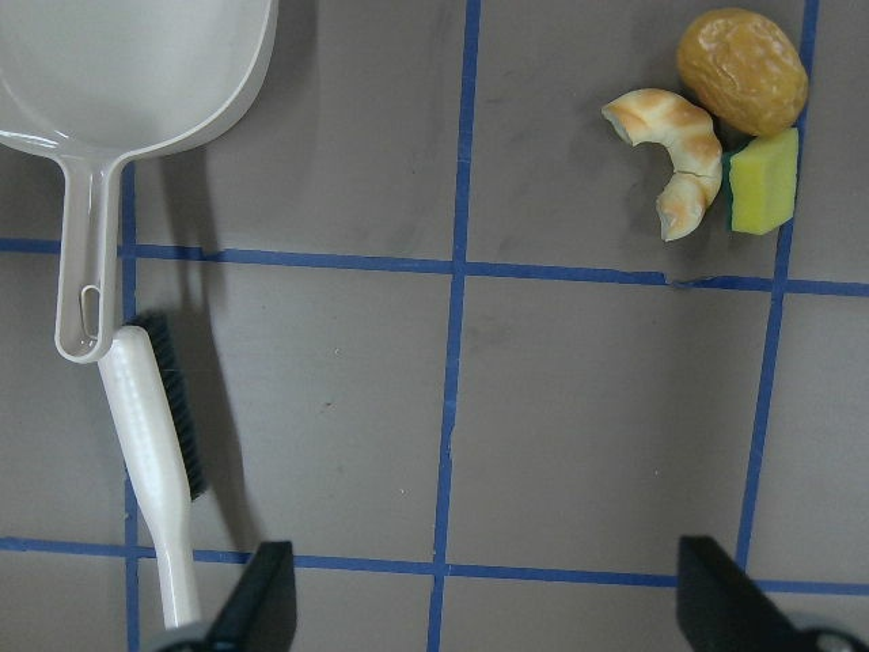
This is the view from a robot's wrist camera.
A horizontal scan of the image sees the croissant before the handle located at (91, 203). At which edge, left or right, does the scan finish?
left
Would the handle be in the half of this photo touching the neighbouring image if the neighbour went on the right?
no
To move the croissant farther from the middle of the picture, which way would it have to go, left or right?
right
